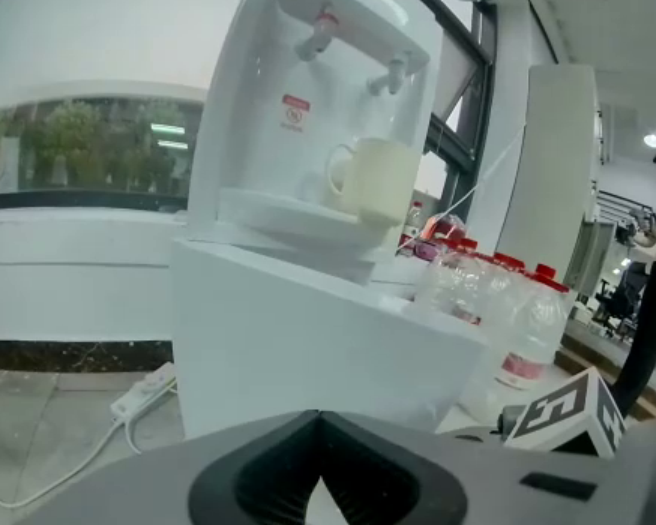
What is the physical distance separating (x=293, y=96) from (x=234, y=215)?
165 mm

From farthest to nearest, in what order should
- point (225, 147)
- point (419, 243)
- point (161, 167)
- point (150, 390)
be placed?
point (419, 243) → point (161, 167) → point (150, 390) → point (225, 147)

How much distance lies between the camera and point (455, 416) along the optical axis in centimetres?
52.4

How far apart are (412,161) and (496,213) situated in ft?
4.22

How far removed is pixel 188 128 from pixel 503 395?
130.5cm

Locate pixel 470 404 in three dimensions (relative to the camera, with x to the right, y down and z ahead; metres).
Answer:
(0.445, 0.416, 0.548)

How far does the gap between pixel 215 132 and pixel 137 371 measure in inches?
23.58

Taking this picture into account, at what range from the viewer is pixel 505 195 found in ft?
3.74

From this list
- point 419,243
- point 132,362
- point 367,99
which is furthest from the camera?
point 419,243

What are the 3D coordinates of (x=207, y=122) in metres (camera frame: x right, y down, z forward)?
(-0.113, -0.140, 0.193)

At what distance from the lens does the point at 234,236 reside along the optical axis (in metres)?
0.23

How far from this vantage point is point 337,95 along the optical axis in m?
0.28

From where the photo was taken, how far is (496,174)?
118.5cm

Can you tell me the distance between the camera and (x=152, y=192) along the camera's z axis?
24.42 inches

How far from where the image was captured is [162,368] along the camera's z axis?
1.459 ft

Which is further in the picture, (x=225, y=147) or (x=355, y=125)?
(x=355, y=125)

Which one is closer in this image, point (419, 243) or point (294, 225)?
point (294, 225)

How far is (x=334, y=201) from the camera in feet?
0.94

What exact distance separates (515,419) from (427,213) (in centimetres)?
146.1

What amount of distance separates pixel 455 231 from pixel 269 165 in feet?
3.52

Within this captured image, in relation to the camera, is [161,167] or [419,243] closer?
[161,167]

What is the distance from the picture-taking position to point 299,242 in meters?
0.27

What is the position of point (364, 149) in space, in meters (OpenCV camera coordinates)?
(0.042, -0.132, 0.256)
